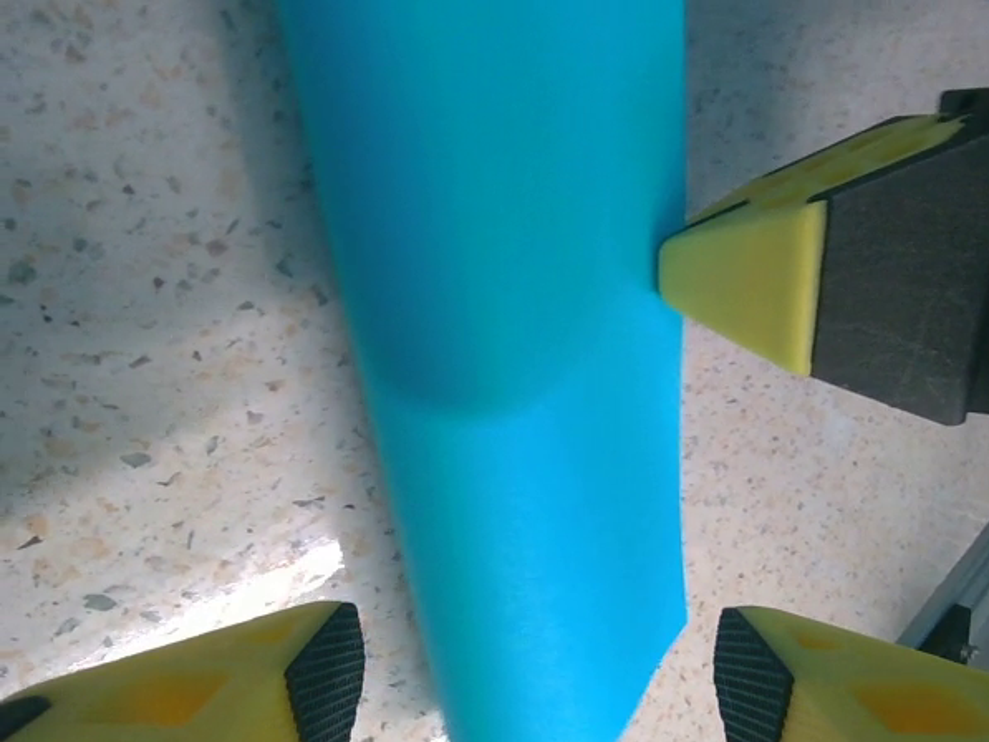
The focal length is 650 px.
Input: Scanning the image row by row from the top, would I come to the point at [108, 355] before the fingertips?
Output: Yes.
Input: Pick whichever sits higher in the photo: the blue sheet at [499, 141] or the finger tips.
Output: The blue sheet at [499, 141] is higher in the photo.
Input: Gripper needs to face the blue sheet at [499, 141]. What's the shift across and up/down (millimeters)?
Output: 8 mm to the left and 61 mm up, then it's aligned.
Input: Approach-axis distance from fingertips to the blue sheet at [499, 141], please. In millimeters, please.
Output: Roughly 54 mm.
